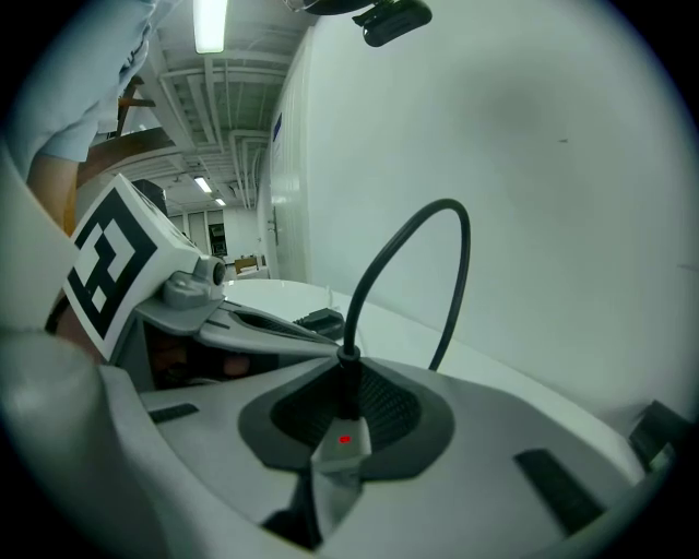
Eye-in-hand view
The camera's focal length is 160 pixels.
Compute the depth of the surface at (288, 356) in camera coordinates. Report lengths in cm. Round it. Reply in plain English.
The camera is separated from the surface at (288, 356) by 9 cm.

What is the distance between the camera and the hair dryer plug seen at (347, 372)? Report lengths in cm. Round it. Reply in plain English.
The distance between the lens and the hair dryer plug seen at (347, 372) is 9 cm.

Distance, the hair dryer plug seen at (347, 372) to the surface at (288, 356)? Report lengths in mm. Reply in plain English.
The Euclidean distance from the hair dryer plug seen at (347, 372) to the surface at (288, 356) measures 38 mm.

